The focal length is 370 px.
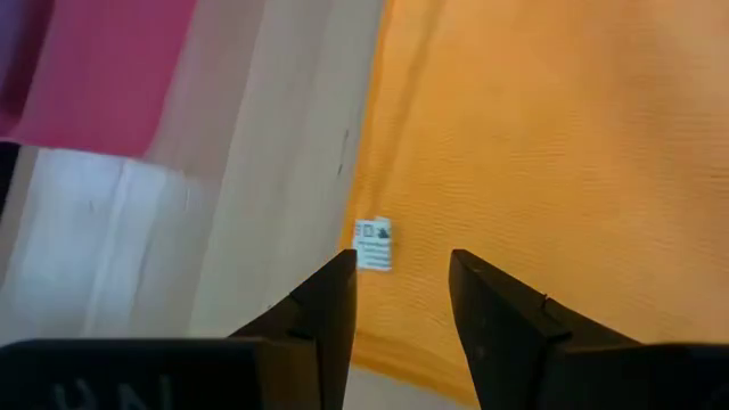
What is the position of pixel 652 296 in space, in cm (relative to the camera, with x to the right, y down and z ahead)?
(9.4, 2.9, 12.1)

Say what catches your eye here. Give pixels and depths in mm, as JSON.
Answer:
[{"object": "small white label", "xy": [373, 246], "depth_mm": 163}]

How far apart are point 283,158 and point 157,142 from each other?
0.10 meters

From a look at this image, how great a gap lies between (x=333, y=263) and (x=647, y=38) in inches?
5.46

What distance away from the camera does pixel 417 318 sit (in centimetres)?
15.1

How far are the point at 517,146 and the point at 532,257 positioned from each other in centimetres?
4.4

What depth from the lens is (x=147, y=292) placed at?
0.22m

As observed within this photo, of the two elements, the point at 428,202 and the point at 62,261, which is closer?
the point at 428,202

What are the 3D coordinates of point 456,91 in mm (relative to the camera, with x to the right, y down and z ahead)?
(38, -50, 159)

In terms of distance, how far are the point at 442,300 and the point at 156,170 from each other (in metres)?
0.19

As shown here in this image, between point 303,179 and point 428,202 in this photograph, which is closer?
point 428,202

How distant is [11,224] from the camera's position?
289 mm

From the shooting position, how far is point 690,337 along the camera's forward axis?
0.379 feet

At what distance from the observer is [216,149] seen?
21.2 cm

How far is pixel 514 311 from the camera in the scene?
0.07 m

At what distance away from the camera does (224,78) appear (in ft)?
0.72

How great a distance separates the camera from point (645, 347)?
0.04m

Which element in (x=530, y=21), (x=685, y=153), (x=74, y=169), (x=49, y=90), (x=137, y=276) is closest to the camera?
(x=685, y=153)
